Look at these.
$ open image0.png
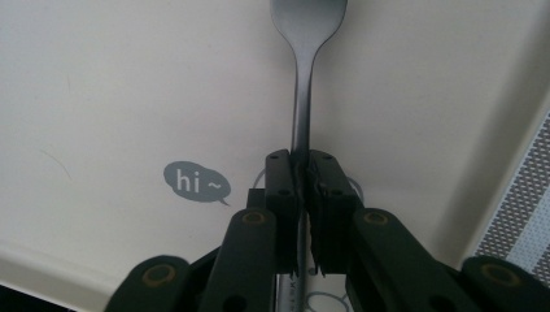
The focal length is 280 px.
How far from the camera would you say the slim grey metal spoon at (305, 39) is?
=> 8.2 centimetres
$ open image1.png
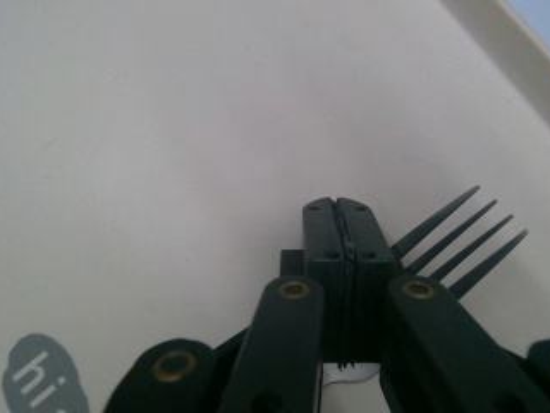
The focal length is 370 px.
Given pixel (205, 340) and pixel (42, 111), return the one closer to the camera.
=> Pixel (205, 340)
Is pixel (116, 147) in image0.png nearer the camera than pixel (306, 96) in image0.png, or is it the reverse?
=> Pixel (306, 96) in image0.png
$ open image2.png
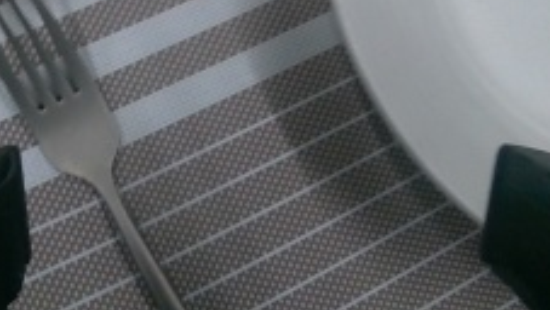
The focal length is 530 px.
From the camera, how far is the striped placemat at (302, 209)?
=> 17.0 centimetres
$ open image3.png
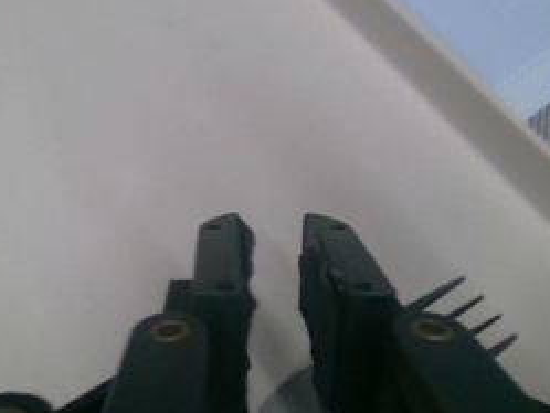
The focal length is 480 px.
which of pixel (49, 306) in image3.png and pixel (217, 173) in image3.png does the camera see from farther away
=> Pixel (217, 173) in image3.png
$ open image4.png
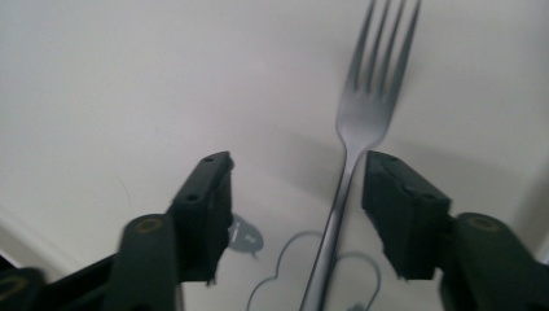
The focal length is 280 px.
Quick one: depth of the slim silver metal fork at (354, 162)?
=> 13.5 centimetres
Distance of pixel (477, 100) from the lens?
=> 12.1 centimetres
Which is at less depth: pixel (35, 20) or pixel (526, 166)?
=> Pixel (526, 166)
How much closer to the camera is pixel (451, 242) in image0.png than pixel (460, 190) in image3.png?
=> 3.3 centimetres
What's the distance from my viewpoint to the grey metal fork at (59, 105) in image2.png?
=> 15.5 centimetres
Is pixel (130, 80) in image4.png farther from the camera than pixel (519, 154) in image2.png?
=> Yes
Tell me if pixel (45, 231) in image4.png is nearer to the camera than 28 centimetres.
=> Yes
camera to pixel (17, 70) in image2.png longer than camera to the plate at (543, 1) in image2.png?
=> No
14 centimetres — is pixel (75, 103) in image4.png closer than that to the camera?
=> No
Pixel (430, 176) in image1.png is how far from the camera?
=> 12.2 centimetres
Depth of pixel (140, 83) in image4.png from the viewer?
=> 17.0 centimetres
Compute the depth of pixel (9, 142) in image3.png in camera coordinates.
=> 14.6 centimetres
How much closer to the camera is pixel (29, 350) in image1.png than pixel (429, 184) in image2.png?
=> 6.8 centimetres
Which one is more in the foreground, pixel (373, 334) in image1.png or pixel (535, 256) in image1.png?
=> Pixel (373, 334) in image1.png
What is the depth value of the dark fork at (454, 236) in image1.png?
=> 11.6 centimetres
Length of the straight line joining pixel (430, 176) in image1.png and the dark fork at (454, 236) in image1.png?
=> 2.1 centimetres
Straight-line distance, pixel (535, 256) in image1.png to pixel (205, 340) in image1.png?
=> 10.6 centimetres
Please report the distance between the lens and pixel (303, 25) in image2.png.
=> 17.5 centimetres
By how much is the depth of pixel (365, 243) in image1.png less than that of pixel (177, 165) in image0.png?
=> 5.3 centimetres
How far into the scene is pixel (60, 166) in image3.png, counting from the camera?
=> 14.4 centimetres
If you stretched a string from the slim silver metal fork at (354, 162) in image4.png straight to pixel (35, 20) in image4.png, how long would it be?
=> 23.4 centimetres
